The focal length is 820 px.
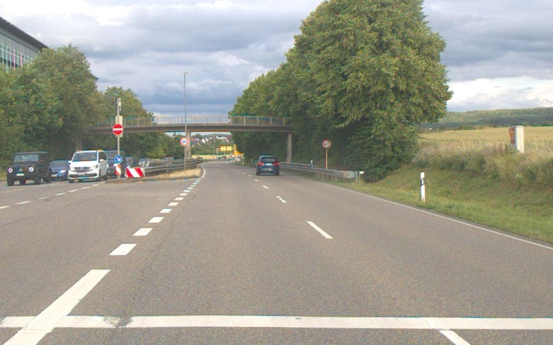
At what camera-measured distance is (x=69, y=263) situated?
37.5 ft

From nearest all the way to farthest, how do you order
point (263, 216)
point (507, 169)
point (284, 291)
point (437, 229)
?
point (284, 291), point (437, 229), point (263, 216), point (507, 169)

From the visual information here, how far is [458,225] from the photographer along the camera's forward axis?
1875 centimetres

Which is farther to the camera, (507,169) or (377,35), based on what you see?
(377,35)

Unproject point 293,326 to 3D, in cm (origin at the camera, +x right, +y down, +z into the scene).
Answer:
(15, 132, 741)

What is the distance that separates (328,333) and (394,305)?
148cm

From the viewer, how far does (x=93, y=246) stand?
1360cm

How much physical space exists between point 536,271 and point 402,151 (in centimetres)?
3981

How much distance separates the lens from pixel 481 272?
1102 cm

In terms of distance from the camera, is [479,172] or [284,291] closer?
[284,291]

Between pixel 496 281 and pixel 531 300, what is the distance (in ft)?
4.47

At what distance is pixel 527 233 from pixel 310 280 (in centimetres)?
806

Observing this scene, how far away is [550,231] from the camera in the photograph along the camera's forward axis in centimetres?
1695

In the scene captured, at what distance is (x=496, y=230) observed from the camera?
57.1 feet

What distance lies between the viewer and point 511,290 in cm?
967

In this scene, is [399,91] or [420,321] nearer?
[420,321]

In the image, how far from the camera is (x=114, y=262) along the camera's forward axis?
38.3 ft

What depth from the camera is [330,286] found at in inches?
382

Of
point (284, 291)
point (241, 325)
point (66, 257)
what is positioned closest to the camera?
point (241, 325)

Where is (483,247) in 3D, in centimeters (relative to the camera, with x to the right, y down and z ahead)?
(354, 122, 1420)

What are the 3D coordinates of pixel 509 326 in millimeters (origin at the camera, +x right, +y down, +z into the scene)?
(2114, 1337, 7562)

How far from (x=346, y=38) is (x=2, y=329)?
44.1 metres

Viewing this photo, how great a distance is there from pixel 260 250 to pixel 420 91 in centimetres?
3881
